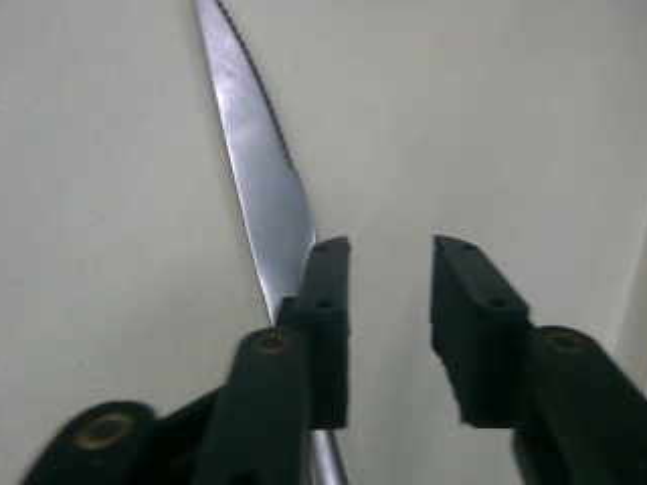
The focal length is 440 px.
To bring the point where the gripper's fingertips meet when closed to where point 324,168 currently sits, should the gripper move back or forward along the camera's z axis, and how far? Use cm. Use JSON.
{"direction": "forward", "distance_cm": 4.5}

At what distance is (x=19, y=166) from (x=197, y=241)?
2.25 inches

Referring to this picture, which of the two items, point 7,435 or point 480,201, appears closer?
point 7,435

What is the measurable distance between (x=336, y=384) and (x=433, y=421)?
85mm

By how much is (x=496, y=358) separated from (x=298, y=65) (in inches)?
5.15

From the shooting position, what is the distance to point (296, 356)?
0.222 ft

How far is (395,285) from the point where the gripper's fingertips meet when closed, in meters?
0.04

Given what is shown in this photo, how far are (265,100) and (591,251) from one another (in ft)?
0.46

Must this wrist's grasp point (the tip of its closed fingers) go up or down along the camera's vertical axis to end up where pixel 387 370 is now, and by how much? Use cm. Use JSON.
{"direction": "down", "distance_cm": 3.6}

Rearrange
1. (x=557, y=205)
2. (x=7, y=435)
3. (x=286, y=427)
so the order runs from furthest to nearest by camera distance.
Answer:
(x=557, y=205) > (x=7, y=435) > (x=286, y=427)

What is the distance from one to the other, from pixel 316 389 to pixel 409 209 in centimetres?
9.7

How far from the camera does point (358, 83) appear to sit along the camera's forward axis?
0.17 metres

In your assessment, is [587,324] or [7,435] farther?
[587,324]

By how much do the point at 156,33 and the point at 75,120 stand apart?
0.04m

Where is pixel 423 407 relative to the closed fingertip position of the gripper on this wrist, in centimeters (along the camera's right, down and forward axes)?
(1.6, 4.8, 3.4)

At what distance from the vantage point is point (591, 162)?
180mm

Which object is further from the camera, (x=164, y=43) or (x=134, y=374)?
(x=164, y=43)

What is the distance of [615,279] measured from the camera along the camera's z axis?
6.70 inches

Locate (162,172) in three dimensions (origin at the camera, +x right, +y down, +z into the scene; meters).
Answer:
(-0.052, -0.023, 0.148)

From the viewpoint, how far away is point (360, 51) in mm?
169

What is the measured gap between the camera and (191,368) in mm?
137

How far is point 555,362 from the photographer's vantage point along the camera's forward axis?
63mm

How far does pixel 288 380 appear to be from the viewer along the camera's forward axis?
0.06 metres

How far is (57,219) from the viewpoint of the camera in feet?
0.46

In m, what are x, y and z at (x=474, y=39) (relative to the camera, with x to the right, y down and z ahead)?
(0.064, -0.086, 0.180)

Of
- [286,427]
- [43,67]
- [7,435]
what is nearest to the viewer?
[286,427]

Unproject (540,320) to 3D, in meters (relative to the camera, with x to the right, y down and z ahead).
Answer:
(0.082, 0.030, 0.160)
